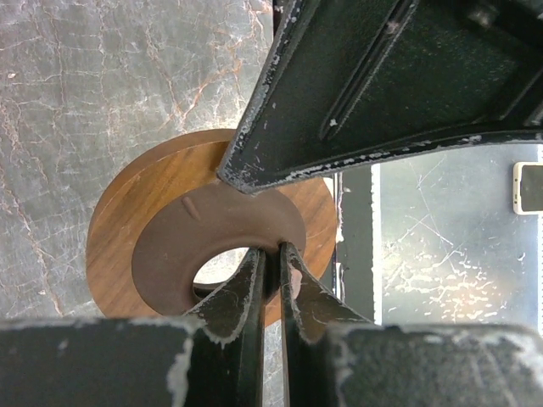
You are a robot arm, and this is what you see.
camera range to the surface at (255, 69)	0.368 metres
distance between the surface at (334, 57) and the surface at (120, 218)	0.083 metres
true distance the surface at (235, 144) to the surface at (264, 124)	0.011 metres
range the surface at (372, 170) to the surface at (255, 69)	0.178 metres
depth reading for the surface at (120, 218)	0.121 metres
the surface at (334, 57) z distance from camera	0.095 metres
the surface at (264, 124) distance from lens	0.108 metres
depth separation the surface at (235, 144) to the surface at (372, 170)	0.319 metres
